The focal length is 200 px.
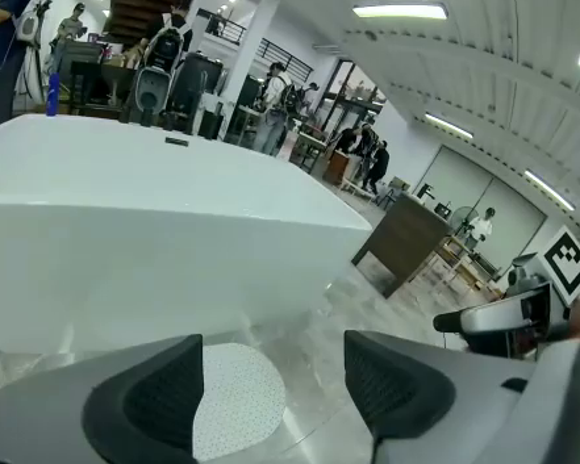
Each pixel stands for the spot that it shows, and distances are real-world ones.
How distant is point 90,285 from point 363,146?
467.8 cm

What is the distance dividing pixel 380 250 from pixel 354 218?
911 mm

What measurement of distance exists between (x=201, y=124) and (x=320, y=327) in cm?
261.2

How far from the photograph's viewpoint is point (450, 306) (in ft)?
6.668

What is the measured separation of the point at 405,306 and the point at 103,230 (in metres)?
1.968

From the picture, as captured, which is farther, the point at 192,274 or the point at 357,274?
the point at 357,274

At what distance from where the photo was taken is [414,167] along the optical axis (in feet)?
17.227

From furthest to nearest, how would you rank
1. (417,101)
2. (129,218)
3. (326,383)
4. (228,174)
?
1. (417,101)
2. (326,383)
3. (228,174)
4. (129,218)

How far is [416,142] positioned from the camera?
16.877ft

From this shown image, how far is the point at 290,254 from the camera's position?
59.7cm

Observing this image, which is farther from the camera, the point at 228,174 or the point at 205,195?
the point at 228,174

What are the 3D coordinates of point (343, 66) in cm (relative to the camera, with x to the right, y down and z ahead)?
(172.2, -506.8, 506.3)

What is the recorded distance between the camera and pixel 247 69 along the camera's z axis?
2397 mm

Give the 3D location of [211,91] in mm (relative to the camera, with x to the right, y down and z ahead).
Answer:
(-1132, -2117, 2486)

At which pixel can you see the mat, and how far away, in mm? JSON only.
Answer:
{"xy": [241, 402], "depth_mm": 539}

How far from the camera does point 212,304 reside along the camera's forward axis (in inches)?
22.19

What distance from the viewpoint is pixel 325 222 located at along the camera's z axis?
1.988 ft

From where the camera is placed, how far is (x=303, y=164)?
13.539 ft
